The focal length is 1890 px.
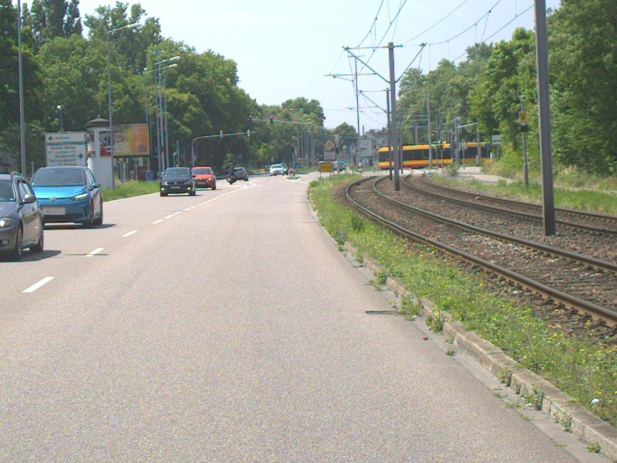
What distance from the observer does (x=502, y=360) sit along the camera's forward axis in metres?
14.4

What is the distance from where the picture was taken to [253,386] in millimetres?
12952

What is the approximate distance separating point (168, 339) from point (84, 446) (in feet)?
20.1

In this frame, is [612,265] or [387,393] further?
[612,265]

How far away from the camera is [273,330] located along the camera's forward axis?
56.6ft

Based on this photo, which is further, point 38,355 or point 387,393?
point 38,355

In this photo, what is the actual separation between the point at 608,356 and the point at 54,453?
5246 millimetres

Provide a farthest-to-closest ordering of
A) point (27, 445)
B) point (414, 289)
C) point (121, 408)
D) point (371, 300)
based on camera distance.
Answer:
point (414, 289)
point (371, 300)
point (121, 408)
point (27, 445)

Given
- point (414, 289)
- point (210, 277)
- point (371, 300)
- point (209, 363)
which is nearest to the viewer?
point (209, 363)

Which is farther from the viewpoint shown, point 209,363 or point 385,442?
point 209,363

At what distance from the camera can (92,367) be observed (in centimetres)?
1401

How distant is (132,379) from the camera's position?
13.2 metres

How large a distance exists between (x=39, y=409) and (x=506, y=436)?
9.60 ft

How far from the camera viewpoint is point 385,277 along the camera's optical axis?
24.9 meters

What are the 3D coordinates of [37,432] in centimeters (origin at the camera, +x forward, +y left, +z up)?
(1063, 153, -112)

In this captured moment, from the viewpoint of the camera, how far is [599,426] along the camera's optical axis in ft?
34.4

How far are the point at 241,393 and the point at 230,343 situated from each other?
3.65m

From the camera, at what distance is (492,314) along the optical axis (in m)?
17.4

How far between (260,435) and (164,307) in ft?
30.5

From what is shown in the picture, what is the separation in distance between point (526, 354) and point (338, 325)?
3.86m

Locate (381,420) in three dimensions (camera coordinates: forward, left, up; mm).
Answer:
(11204, -428, -1107)

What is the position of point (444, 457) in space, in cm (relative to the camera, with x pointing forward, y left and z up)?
(981, -70, -116)

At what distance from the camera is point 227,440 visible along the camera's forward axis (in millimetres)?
10462
